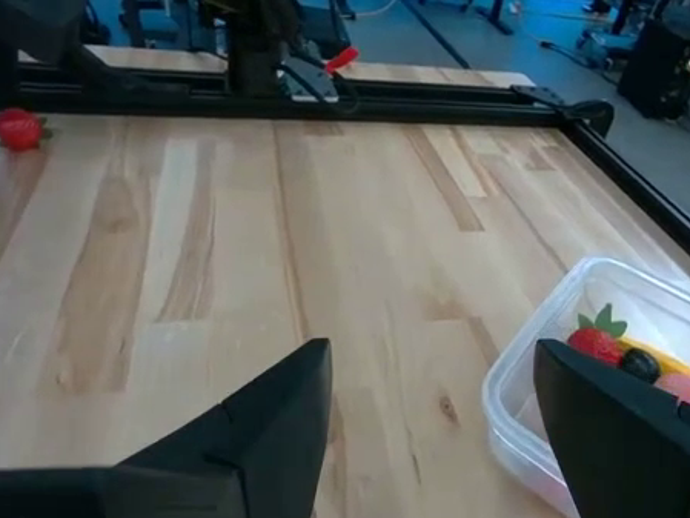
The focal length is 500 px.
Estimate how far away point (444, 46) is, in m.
3.499
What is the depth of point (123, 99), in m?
0.476
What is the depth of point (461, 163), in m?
0.517
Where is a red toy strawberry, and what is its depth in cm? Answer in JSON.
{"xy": [17, 125], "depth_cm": 40.2}
